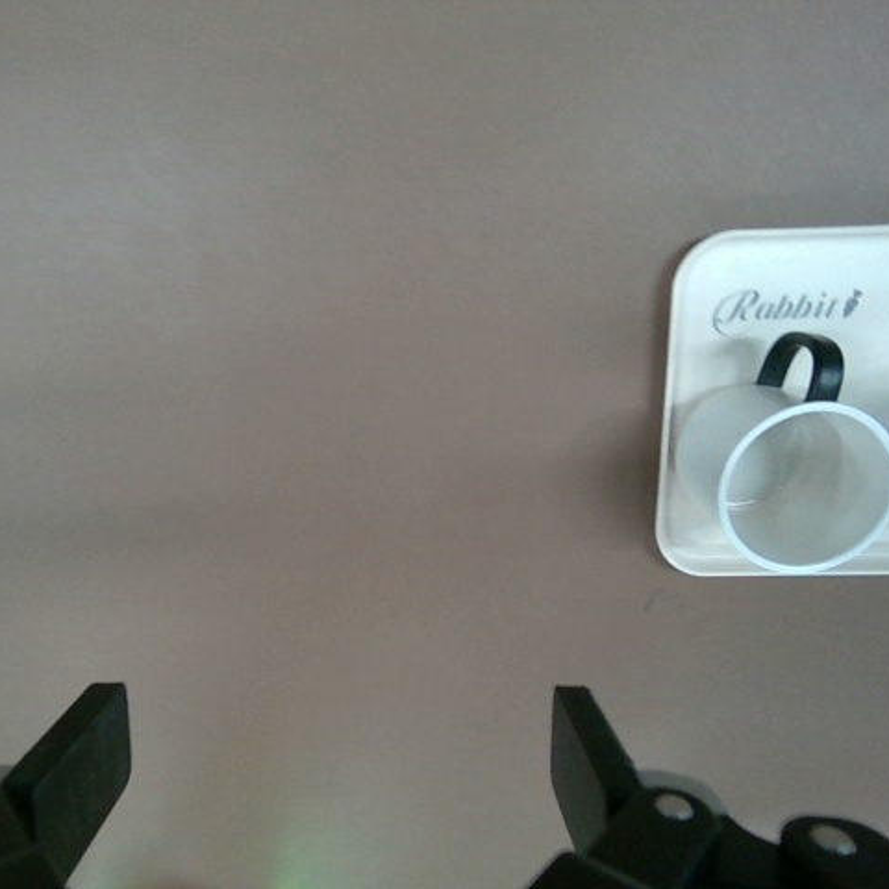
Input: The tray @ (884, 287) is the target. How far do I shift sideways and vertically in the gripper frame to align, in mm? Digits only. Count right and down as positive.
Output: 312, -138
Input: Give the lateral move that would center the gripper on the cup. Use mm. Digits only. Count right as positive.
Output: 275
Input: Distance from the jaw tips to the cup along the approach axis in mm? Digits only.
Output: 295
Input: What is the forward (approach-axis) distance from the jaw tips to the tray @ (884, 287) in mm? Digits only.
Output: 280
